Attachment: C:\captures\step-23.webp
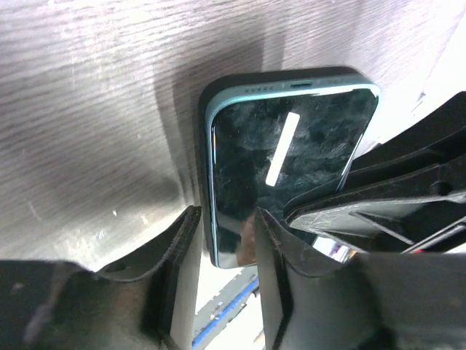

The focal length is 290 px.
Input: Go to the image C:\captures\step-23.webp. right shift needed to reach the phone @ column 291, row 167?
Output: Yes.
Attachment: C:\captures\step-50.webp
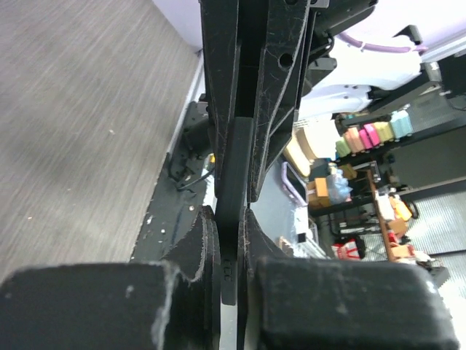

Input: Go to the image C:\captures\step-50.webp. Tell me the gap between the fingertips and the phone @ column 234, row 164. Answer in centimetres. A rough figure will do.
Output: 3 cm.
